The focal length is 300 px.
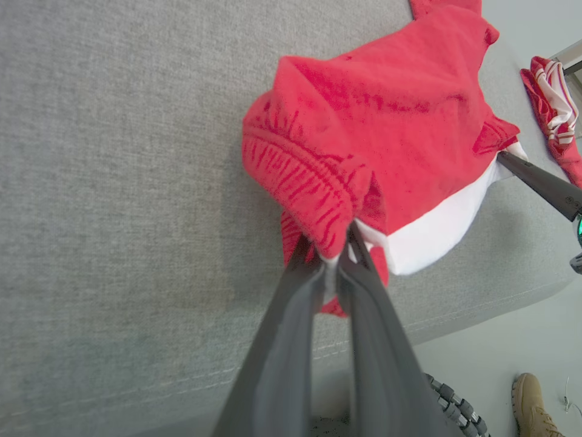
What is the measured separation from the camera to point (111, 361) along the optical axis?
11.1cm

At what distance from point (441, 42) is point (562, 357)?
1469 mm

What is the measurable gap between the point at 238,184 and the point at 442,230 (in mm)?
130

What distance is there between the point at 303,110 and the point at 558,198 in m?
0.237

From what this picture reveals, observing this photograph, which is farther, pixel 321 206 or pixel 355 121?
pixel 355 121

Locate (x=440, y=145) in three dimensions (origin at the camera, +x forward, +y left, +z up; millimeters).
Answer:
(172, -93, 45)

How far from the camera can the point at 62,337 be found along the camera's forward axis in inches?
4.11

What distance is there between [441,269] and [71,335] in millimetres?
217

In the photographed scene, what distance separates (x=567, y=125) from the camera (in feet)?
1.323

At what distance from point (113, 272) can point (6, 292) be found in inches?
1.16

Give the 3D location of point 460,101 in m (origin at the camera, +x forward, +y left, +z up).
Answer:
(0.183, -0.113, 0.078)

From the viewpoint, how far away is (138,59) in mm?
124

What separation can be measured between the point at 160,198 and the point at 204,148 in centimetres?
2.9

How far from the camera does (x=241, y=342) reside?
13.7 cm

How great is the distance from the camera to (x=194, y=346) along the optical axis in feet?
0.416

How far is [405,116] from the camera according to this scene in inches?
6.18

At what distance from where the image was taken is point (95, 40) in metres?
0.117

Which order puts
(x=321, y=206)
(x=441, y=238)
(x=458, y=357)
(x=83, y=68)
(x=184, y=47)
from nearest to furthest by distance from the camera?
1. (x=321, y=206)
2. (x=83, y=68)
3. (x=184, y=47)
4. (x=441, y=238)
5. (x=458, y=357)

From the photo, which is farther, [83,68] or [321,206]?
[83,68]

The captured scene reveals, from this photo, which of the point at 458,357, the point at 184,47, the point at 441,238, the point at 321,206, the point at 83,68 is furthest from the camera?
the point at 458,357

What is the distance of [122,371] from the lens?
0.113 metres

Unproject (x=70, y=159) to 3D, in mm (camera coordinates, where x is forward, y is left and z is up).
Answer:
(109, 77, 21)

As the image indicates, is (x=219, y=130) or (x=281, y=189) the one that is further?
(x=219, y=130)
